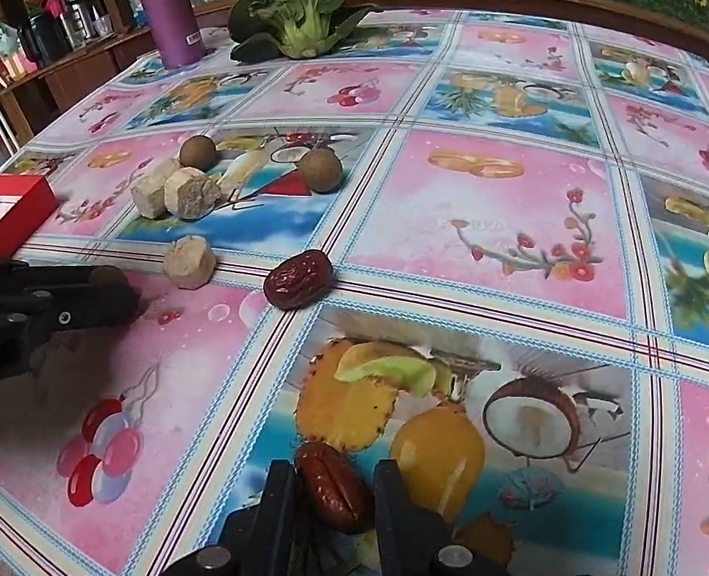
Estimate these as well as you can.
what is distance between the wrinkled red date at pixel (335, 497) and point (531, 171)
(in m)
Approximately 0.201 meters
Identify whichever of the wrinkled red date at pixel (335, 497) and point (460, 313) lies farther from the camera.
Point (460, 313)
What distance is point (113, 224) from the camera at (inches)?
Approximately 9.7 inches
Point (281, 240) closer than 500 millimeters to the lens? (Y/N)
Y
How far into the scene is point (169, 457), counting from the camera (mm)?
Approximately 133 millimeters
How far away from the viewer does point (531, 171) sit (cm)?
Approximately 22.8 centimeters
